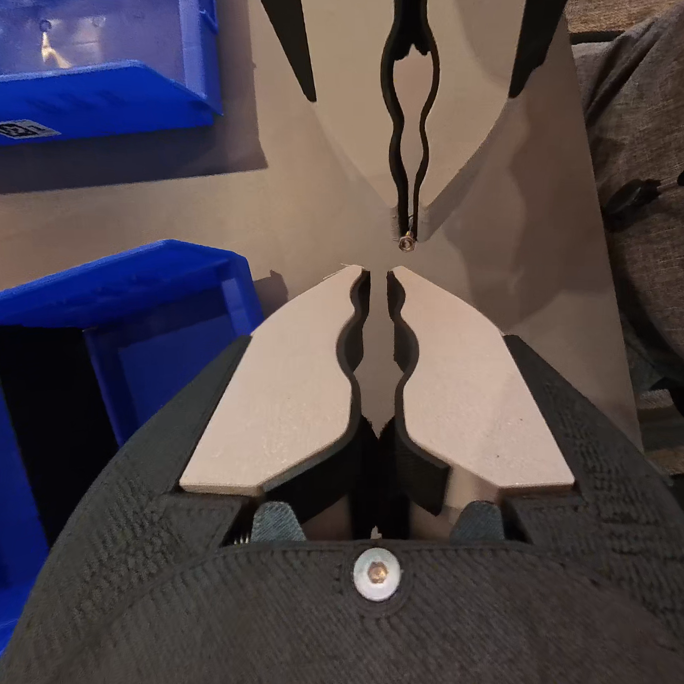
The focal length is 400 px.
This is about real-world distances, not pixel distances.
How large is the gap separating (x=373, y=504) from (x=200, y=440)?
280mm

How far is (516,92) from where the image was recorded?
102 mm

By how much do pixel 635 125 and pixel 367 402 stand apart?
0.30m

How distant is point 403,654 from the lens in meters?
0.05

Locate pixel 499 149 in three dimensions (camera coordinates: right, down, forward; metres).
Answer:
(0.125, -0.153, 0.285)

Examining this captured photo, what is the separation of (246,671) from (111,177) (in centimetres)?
37.6

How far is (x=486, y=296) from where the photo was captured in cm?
30.0

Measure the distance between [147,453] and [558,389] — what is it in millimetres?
78

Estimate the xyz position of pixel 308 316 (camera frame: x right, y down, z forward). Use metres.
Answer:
(-0.008, -0.008, 0.103)

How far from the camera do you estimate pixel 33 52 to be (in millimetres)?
328

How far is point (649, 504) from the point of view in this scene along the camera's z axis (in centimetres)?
5.9

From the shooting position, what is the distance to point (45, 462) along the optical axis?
0.927 feet

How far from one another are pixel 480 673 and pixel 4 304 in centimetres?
29.7

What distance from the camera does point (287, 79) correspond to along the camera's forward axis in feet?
0.99

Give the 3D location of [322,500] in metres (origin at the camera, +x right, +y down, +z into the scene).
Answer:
(-0.003, 0.027, 0.075)

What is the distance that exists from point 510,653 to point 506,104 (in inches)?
4.85

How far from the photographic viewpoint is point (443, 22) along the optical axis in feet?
0.32

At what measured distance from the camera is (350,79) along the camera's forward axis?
110 mm
